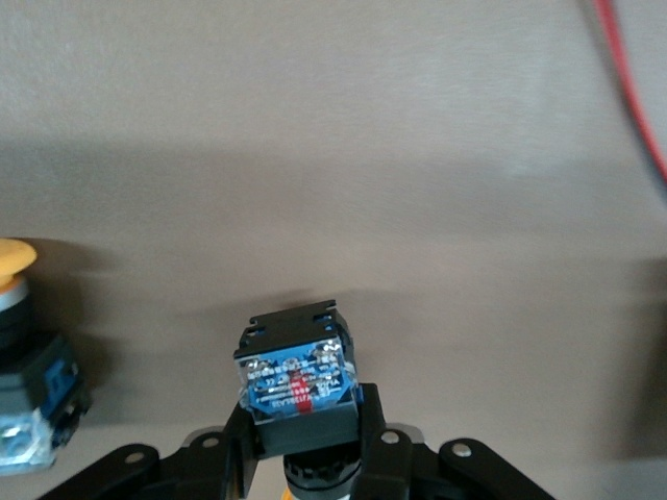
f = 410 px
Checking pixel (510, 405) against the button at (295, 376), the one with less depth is the button at (295, 376).
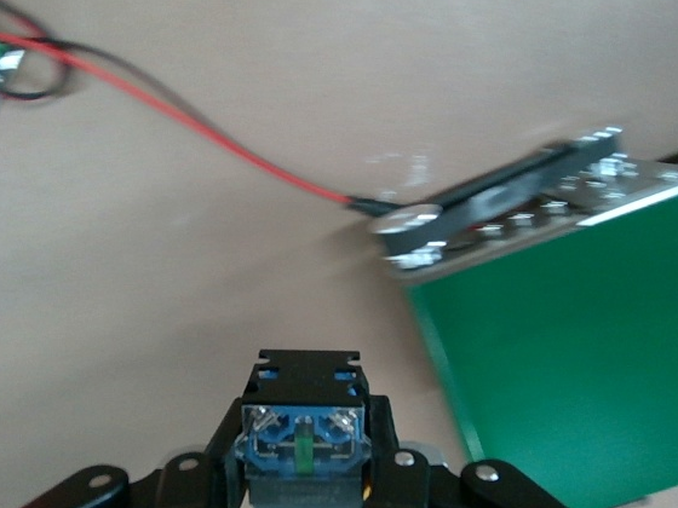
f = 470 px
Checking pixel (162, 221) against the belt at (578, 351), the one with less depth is the belt at (578, 351).
